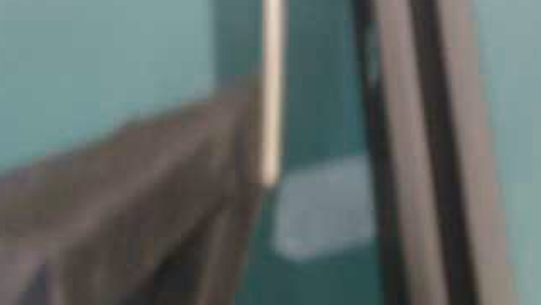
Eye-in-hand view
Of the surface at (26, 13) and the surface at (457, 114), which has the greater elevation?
surface at (457, 114)
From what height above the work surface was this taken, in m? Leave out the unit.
0.216
